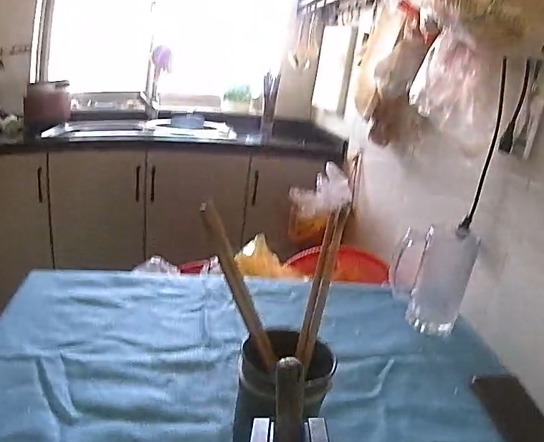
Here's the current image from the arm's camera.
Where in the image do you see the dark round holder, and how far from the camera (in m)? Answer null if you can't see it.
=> (253, 406), 0.34 meters
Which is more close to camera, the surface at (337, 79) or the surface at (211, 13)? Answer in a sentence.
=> Of the surface at (337, 79) and the surface at (211, 13), nearest the camera position is the surface at (337, 79).
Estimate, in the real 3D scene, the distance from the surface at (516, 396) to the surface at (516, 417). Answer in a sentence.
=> The actual distance between the surface at (516, 396) and the surface at (516, 417) is close to 0.04 meters.
